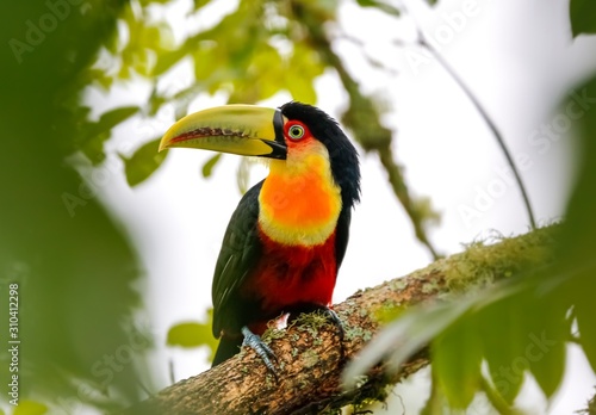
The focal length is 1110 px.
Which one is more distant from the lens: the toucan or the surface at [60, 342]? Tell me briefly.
The toucan is farther.
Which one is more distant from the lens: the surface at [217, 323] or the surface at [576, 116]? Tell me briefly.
The surface at [217, 323] is farther.
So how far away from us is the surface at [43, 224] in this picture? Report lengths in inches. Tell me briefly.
About 14.1 inches from the camera.
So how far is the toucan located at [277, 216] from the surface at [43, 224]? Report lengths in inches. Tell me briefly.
It comes to 19.9 inches.
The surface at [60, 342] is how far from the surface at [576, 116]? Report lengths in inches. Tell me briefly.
Best guess: 7.2 inches.
